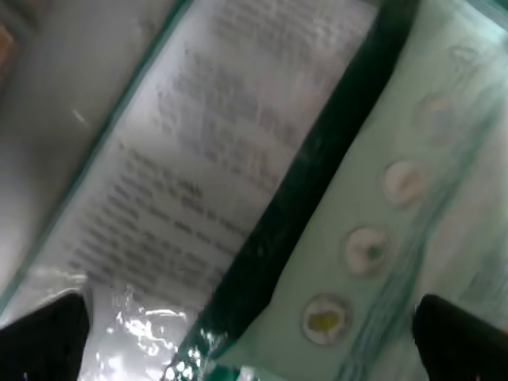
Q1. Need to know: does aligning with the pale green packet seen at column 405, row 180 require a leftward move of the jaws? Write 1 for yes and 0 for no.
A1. 0

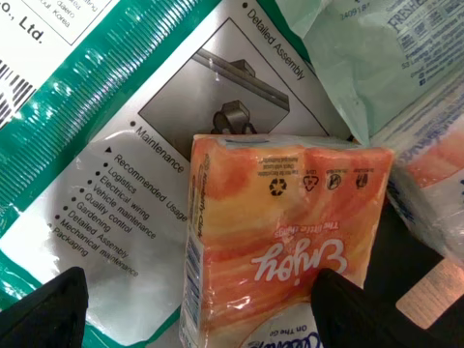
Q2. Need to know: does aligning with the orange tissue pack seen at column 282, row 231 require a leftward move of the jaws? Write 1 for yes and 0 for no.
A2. 0

